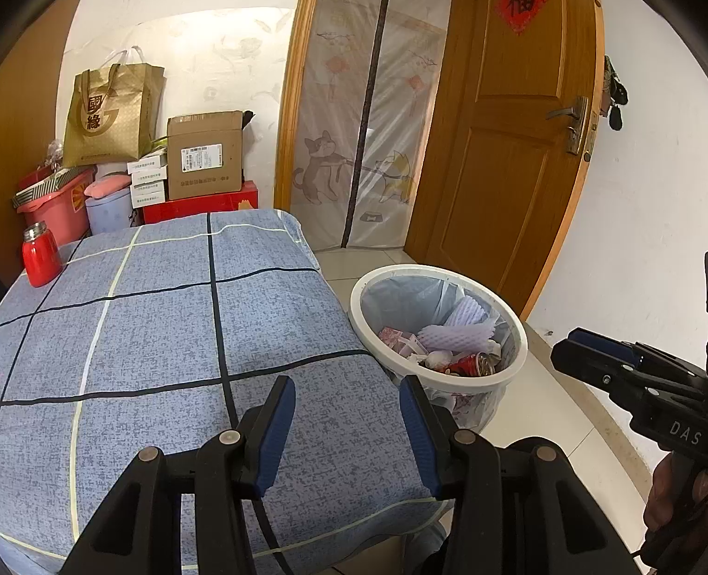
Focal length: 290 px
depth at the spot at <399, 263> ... 1625mm
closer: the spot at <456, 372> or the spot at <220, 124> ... the spot at <456, 372>
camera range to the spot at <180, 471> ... 58mm
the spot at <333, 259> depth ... 1538mm
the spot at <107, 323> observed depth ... 238mm
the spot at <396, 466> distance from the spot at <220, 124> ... 906mm
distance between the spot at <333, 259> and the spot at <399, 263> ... 386mm
